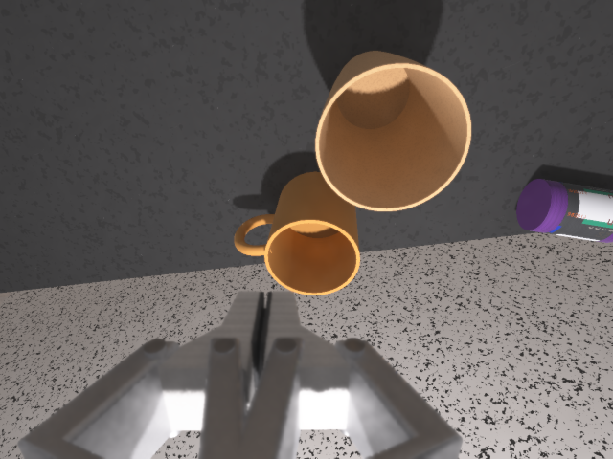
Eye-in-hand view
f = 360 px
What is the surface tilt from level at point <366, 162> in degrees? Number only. 85
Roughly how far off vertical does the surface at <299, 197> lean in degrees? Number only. 0
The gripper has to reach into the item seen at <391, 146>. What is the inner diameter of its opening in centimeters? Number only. 8.2
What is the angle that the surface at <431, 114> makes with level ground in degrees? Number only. 85
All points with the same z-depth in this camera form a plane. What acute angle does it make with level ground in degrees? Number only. 34
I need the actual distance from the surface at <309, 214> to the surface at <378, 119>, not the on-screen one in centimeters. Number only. 11.0
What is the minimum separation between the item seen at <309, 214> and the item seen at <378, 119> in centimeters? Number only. 4.7
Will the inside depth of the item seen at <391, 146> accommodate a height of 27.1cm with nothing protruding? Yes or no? No
